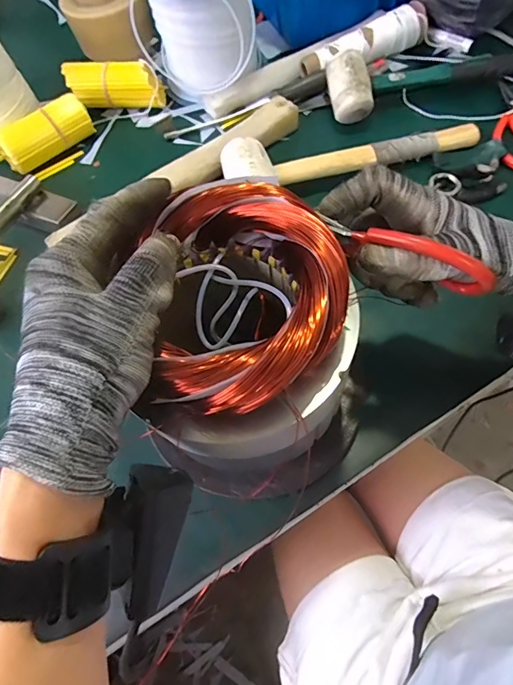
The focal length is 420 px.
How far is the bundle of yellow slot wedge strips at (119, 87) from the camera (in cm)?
56.7
